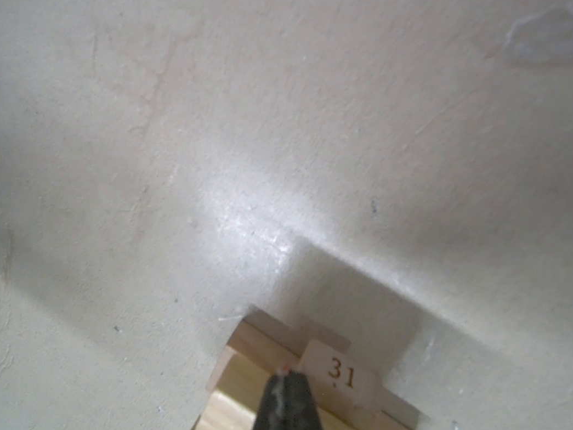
Prompt: What's the length of the vector from the surface at (237, 279) to the surface at (346, 1)?
A: 96 mm B: 25 mm C: 49 mm
Response: A: 96 mm

Prompt: Identify whichever of the surface at (196, 135) and the surface at (198, 276) lies farther from the camera.
A: the surface at (196, 135) B: the surface at (198, 276)
Response: B: the surface at (198, 276)

Prompt: Figure out the depth difference between the surface at (242, 310) and the closer surface at (341, 408)
A: 31 mm B: 49 mm C: 76 mm D: 118 mm
Response: A: 31 mm

Prompt: How far away does the surface at (80, 116) sit from the point where this was shot?
A: 138 mm B: 235 mm
Response: A: 138 mm

Prompt: Which of the surface at (237, 279) and the surface at (346, 1) is the camera farther from?
A: the surface at (237, 279) B: the surface at (346, 1)
Response: A: the surface at (237, 279)

